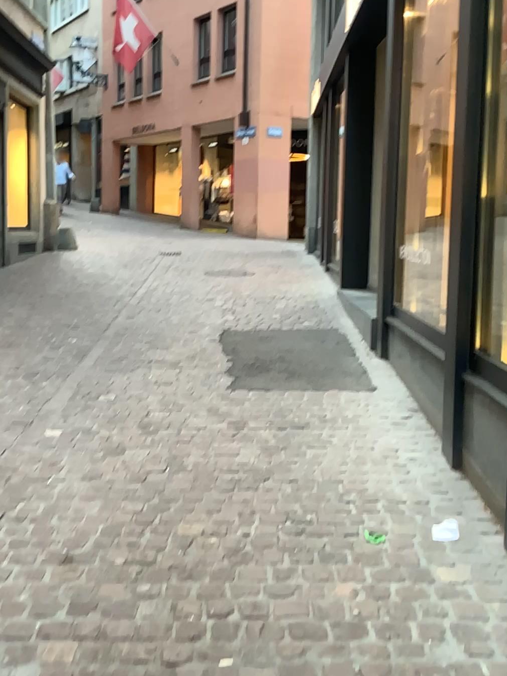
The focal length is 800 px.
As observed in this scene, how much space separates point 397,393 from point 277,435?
43.4 inches

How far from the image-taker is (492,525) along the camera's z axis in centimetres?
318

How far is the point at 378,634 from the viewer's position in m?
2.42

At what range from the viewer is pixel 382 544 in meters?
3.00

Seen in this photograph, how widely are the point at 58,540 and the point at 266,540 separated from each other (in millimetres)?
768

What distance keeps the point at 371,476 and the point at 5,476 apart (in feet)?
5.39

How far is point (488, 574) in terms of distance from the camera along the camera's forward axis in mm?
2795

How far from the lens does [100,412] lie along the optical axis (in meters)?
4.62

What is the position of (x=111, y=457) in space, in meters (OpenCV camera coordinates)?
(-0.69, 0.58, 3.89)

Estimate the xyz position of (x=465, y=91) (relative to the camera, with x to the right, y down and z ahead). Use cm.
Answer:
(90, -105, 339)

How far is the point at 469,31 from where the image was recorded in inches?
134

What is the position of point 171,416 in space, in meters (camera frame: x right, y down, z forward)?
(-0.46, 0.44, 4.56)

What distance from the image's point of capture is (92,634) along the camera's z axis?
7.89 ft

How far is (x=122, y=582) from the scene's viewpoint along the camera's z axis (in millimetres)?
2710

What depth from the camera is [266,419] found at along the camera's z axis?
449 cm
